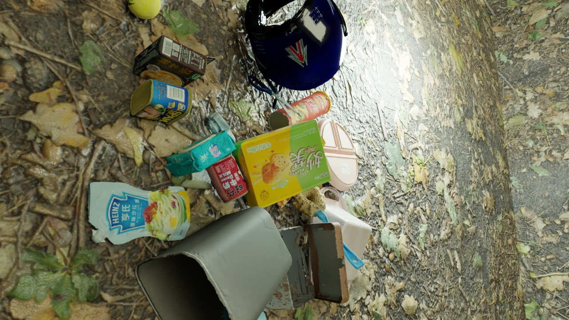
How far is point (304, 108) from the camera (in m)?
1.09
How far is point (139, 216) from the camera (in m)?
0.74
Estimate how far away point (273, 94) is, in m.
1.05
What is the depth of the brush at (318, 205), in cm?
99.8
